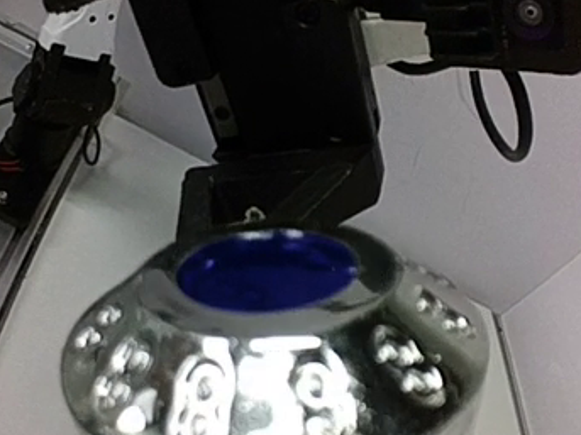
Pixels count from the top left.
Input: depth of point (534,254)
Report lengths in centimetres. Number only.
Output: 93
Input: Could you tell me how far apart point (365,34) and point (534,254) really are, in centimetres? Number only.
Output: 85
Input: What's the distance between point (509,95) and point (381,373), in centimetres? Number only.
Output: 76
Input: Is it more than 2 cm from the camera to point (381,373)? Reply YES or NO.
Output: YES
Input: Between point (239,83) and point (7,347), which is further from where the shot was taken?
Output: point (7,347)
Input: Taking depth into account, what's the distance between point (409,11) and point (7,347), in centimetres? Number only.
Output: 44
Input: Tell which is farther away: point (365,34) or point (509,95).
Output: point (509,95)
